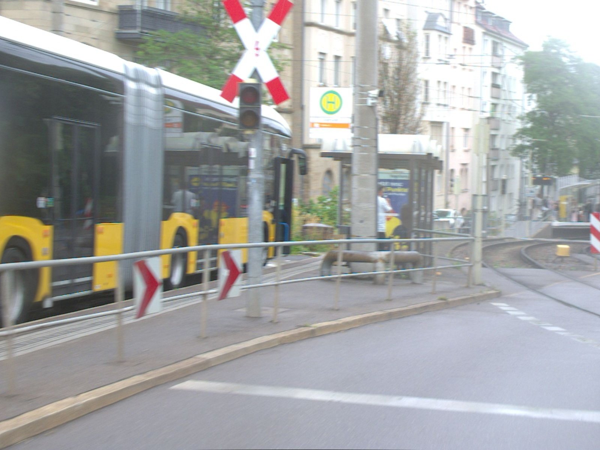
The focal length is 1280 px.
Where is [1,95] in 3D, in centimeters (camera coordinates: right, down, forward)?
(-367, -158, 1580)

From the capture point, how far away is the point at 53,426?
26.9 feet

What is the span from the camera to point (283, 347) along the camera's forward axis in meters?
13.3

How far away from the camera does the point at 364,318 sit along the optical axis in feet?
53.8

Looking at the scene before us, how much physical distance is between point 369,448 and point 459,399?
2411 mm

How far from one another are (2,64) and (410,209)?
14344 mm

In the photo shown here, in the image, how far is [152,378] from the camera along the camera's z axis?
418 inches

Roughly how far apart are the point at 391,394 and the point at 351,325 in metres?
4.74

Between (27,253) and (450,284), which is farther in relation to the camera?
(450,284)

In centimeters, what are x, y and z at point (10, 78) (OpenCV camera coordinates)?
(-355, -179, 1576)

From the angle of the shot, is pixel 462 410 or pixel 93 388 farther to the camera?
pixel 93 388

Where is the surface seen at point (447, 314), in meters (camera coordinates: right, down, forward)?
(2.17, 1.29, 18.81)

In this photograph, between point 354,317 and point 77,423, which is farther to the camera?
point 354,317

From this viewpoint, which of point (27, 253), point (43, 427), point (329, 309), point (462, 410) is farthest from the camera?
point (329, 309)

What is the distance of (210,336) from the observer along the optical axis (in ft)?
42.2

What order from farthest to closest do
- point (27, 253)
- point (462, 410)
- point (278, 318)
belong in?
point (278, 318), point (27, 253), point (462, 410)

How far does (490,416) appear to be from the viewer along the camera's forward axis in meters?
9.73

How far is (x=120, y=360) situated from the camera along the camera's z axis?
11.3 m

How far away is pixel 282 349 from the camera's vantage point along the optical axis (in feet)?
43.3

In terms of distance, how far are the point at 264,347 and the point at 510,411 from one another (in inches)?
140

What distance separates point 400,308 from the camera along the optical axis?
18.2 m

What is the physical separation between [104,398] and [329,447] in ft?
6.49

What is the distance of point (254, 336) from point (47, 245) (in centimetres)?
245
